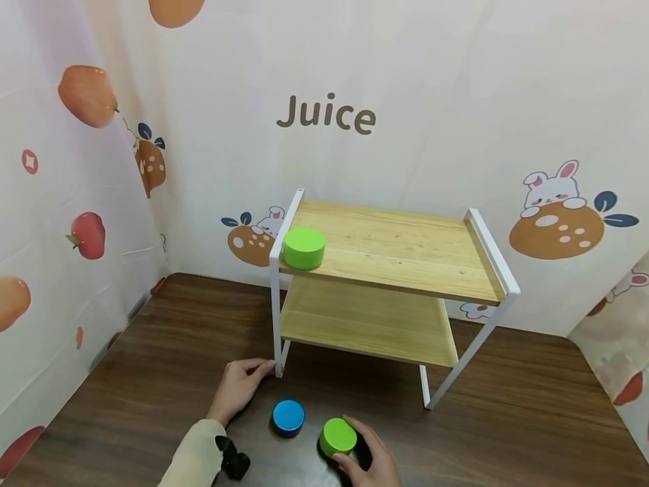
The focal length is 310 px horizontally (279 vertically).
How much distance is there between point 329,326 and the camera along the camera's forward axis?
1.781 feet

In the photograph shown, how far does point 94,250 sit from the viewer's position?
21.35 inches

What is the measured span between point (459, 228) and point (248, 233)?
0.410 m

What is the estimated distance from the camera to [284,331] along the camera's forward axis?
0.528 metres

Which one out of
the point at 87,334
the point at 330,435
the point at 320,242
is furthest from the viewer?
the point at 87,334

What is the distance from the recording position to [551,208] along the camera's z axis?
58.9 centimetres

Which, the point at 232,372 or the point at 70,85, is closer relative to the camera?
the point at 70,85

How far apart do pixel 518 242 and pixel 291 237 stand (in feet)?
1.519

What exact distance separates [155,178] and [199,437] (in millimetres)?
557

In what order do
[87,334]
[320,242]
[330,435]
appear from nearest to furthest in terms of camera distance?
[320,242], [330,435], [87,334]

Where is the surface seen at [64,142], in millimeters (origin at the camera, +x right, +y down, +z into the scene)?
(-394, -170, 435)

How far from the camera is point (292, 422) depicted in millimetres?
516

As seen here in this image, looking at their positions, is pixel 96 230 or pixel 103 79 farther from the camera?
pixel 96 230

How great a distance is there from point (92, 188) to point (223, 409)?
1.544 feet

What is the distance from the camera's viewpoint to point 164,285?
2.566 ft

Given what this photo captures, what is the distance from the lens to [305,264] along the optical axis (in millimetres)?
400

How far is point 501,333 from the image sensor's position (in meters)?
0.783

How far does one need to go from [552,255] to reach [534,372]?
0.269 m

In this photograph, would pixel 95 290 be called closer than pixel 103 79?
No

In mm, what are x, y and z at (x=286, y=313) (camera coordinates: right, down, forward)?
(-69, 141, 561)

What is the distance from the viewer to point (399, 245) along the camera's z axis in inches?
18.58

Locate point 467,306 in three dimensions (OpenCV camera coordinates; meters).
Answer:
(0.328, 0.164, 0.775)

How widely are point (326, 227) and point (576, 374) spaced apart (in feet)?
2.075
